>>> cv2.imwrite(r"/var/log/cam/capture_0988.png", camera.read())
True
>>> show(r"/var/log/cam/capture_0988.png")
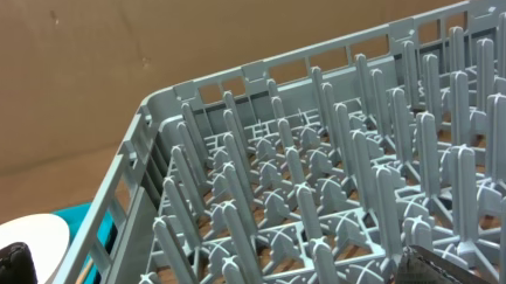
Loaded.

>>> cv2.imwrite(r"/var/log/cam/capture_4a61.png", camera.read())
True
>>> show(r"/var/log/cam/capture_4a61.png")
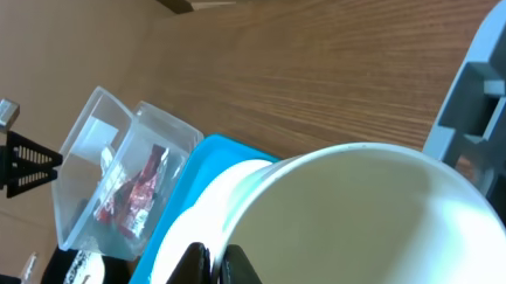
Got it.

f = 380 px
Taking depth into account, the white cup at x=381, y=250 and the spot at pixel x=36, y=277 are 38.4 inches apart.
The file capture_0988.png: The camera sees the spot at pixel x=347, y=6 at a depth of 22.0 inches.
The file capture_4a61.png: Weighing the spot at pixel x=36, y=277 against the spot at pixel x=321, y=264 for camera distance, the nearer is the spot at pixel x=321, y=264.
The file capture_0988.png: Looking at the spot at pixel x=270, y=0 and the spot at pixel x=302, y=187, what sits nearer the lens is the spot at pixel x=302, y=187.
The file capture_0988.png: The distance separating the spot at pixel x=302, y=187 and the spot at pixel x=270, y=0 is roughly 14.5 inches.
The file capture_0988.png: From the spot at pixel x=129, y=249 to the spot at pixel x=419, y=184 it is 10.6 inches.
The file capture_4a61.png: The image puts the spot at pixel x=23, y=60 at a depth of 33.0 inches.
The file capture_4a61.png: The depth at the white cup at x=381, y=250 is 5.5 inches.
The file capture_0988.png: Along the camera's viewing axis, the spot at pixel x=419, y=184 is 14.5 inches out.
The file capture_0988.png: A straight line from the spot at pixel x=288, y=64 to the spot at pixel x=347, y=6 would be 5.3 inches long.
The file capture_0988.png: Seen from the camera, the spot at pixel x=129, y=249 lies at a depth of 12.7 inches.
